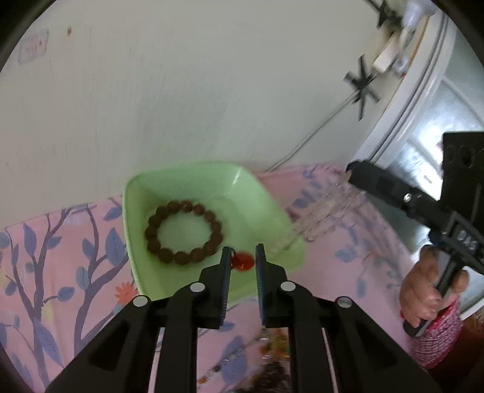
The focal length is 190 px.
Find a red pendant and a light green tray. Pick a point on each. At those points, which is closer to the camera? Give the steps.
Red pendant: pixel (243, 261), depth ≈ 12.1 cm
Light green tray: pixel (194, 181), depth ≈ 24.8 cm
Compare the depths: 12.1 < 24.8
Answer: red pendant
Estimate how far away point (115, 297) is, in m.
0.139
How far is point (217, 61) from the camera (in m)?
0.144
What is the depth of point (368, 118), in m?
0.400
